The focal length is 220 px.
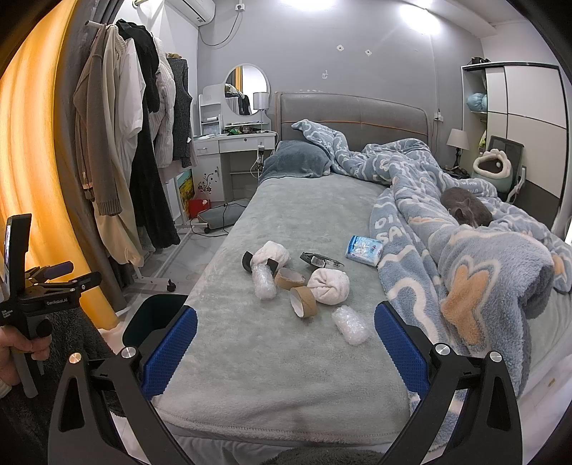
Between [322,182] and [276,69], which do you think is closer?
[322,182]

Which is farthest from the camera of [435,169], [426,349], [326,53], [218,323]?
[326,53]

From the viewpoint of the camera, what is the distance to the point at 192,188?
180.8cm

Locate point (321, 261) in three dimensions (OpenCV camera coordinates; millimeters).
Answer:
(61, 36, 379)

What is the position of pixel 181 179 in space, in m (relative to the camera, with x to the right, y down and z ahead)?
(-0.860, -0.509, 1.616)

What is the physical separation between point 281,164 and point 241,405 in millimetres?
1210

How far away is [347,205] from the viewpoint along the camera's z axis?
0.753 m

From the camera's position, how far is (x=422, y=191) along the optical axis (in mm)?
636

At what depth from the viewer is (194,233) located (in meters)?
1.542

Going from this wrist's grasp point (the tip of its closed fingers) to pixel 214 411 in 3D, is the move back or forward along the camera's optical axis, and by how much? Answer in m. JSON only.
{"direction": "forward", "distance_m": 0.050}

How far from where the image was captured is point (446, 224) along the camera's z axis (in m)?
0.363

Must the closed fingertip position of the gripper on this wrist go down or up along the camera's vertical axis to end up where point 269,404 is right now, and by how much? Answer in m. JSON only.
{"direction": "down", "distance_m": 0.143}

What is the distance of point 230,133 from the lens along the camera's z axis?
1.766m

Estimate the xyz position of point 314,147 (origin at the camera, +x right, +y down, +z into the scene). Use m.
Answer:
(0.178, -0.576, 1.265)

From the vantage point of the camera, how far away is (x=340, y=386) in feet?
0.687

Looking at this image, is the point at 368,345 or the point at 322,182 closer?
the point at 368,345

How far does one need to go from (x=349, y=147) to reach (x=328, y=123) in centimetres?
28.3

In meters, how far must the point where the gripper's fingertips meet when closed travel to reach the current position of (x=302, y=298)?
0.178

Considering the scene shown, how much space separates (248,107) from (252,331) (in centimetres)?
204.2

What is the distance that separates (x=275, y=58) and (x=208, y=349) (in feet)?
7.437

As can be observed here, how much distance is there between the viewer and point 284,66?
158.1cm

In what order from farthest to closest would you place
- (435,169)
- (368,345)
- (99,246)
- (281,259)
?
(435,169), (99,246), (281,259), (368,345)

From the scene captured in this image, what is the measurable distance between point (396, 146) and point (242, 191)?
151.1cm

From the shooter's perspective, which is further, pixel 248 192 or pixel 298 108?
pixel 248 192

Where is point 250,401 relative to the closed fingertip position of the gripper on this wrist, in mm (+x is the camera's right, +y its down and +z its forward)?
(-41, 142, 65)

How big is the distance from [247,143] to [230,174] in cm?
42.3

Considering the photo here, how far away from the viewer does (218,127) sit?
180.8 centimetres
